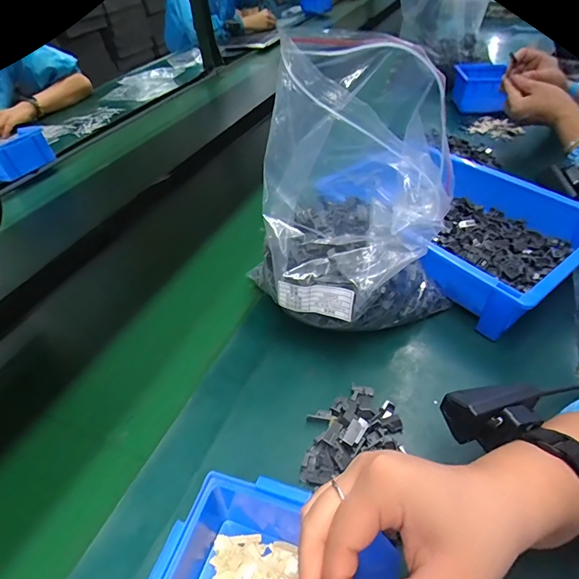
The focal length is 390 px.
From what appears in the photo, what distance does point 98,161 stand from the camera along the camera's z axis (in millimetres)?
850

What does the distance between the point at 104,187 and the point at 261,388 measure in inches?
26.42

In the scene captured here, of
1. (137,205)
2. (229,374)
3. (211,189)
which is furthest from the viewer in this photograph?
(211,189)

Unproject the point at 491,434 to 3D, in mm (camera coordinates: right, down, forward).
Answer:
(143, 103, 280)

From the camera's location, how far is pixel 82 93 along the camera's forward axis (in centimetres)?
124.9

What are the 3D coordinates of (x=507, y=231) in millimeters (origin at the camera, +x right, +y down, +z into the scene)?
(286, -76, 518)

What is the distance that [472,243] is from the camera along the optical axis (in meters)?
0.483

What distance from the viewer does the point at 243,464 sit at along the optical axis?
13.47 inches

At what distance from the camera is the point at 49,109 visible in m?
1.172

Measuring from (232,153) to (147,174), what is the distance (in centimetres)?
30.9

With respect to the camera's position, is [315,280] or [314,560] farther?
[315,280]

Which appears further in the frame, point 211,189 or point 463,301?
point 211,189

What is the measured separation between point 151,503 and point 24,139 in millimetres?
796

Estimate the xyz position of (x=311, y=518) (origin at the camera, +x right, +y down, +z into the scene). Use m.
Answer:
(0.012, 0.125, 0.216)

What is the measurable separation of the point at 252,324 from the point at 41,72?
1.192 meters

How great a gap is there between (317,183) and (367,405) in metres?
0.271

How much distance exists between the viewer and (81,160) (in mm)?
859

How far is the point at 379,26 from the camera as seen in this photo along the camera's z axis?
6.696 ft

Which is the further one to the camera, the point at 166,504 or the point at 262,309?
the point at 262,309

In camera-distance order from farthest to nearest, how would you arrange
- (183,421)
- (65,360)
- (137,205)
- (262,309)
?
(137,205) > (65,360) > (262,309) > (183,421)

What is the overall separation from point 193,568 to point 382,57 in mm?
422

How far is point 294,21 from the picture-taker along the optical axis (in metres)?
2.045

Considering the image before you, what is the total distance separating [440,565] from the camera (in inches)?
7.17
